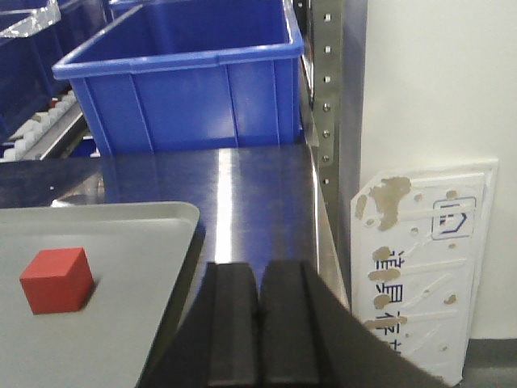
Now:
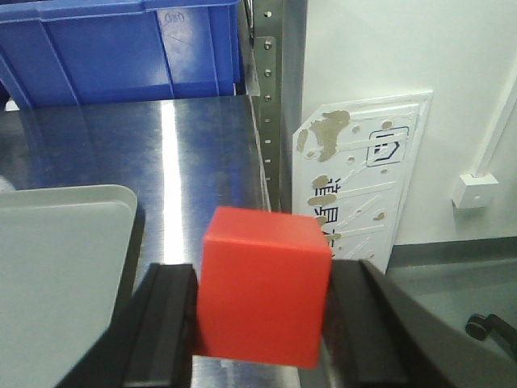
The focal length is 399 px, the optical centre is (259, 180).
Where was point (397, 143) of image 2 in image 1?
[464, 215]
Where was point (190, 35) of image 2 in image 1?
[256, 87]
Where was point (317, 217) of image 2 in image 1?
[380, 295]
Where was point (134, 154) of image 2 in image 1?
[198, 186]
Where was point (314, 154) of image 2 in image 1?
[374, 222]
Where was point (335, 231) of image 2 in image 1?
[400, 314]
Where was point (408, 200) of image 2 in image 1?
[482, 283]
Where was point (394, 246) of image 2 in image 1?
[470, 340]
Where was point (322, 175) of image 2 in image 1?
[384, 246]
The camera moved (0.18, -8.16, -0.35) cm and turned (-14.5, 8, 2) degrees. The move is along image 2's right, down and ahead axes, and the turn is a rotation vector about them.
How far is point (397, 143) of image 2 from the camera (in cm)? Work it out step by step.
Match in image 1: (464, 215)
Lens distortion: small
Without the rotation = (464, 215) rotated by (14.5, -8, -2) degrees = (399, 108)
Disparity in y = 108 − 143 = -35 px
Pixels from centre = 108 − 180 = -72 px
Depth = (focal length × move down − pixels from centre × move ahead) ÷ disparity = (399 × (-8.16) − (-72) × (-0.35)) ÷ (-35) = (-3255.84 − 25.2) ÷ (-35) = -3281.04 ÷ (-35) = 93.7 cm
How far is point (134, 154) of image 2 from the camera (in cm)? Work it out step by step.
Match in image 1: (198, 186)
Lens distortion: small
Without the rotation = (198, 186) rotated by (14.5, -8, -2) degrees = (135, 85)
Disparity in y = 85 − 154 = -69 px
Pixels from centre = 85 − 180 = -95 px
Depth = (focal length × move down − pixels from centre × move ahead) ÷ disparity = (399 × (-8.16) − (-95) × (-0.35)) ÷ (-69) = (-3255.84 − 33.25) ÷ (-69) = -3289.09 ÷ (-69) = 47.7 cm
